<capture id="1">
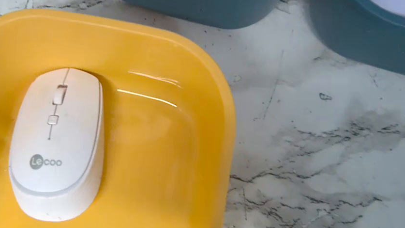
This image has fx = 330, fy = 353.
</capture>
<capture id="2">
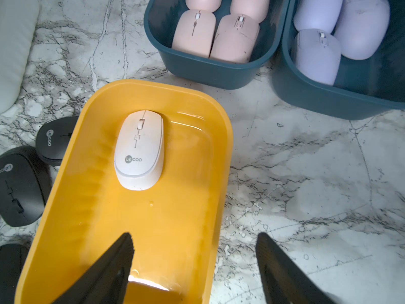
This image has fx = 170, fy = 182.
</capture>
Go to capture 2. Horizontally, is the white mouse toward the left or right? left
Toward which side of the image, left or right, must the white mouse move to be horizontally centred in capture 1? right
